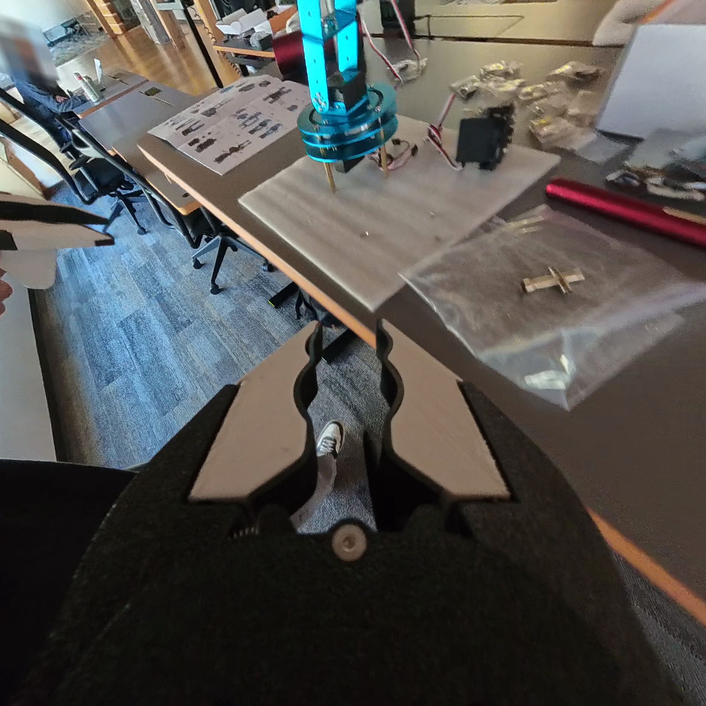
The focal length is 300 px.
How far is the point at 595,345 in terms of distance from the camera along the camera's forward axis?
0.218 m

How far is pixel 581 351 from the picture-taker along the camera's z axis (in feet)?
0.715

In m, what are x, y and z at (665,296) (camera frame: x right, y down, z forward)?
(0.238, -0.043, 0.225)

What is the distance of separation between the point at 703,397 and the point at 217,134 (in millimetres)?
790

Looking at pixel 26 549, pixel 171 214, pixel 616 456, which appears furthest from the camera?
pixel 171 214

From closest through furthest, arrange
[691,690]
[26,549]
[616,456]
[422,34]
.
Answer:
[616,456], [26,549], [422,34], [691,690]

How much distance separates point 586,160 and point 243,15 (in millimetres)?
3720

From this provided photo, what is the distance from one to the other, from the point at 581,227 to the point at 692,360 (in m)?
0.143

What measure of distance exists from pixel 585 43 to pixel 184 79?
669.0cm

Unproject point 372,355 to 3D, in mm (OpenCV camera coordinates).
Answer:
(99, 12, 1523)

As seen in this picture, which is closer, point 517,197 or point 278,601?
point 278,601

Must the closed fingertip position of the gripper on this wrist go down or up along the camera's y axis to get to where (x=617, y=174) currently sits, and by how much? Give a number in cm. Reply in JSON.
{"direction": "up", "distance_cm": 15.8}

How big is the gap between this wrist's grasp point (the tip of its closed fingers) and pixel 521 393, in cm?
14.4

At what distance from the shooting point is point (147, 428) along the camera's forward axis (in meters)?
1.600

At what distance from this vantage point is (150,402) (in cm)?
168.4

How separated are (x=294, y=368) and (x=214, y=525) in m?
0.051

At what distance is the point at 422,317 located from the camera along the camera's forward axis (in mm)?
266

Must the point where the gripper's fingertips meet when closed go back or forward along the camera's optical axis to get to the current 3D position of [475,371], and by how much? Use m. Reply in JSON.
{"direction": "forward", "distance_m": 0.077}

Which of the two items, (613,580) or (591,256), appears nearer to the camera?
(613,580)

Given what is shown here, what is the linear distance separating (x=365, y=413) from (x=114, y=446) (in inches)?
53.81

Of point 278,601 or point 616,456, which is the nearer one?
point 278,601

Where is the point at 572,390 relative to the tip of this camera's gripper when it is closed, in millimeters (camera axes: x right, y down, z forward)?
(154, 41, 54)

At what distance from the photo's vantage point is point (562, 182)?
290 millimetres

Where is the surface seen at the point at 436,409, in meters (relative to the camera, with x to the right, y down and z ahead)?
(0.024, 0.016, 0.084)

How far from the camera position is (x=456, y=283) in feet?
0.886

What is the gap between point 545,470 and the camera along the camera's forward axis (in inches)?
2.65

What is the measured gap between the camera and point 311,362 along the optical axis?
103 mm
